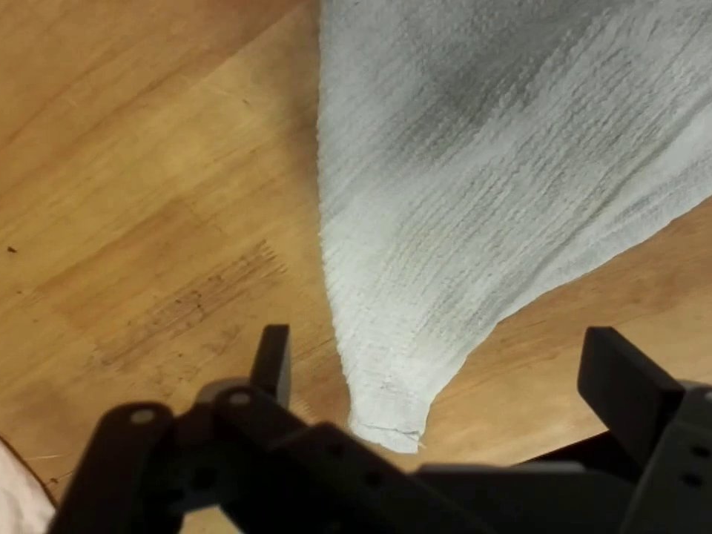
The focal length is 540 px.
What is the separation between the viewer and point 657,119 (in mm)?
239

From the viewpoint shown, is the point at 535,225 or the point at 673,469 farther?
the point at 535,225

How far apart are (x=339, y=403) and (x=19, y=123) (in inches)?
8.92

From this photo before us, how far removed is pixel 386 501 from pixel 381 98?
7.59 inches

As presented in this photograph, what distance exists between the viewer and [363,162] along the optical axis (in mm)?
253

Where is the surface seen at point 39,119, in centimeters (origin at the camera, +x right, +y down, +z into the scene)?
(-14.7, -6.9, 24.8)

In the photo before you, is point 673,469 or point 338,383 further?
point 338,383

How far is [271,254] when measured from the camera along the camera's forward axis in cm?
28.1

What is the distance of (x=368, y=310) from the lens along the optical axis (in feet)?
0.922

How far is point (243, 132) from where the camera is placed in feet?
0.815

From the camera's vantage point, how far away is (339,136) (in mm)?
248

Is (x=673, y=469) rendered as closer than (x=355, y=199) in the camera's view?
Yes

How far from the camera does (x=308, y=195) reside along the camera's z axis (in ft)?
0.866

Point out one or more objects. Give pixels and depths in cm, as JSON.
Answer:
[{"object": "large plain white towel", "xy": [437, 222], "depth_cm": 26.4}]

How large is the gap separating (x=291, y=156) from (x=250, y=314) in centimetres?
9.6

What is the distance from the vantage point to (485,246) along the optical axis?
0.268 metres

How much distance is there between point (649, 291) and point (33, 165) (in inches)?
12.41

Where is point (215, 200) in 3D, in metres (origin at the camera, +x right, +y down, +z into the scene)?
(-0.070, -0.033, 0.266)
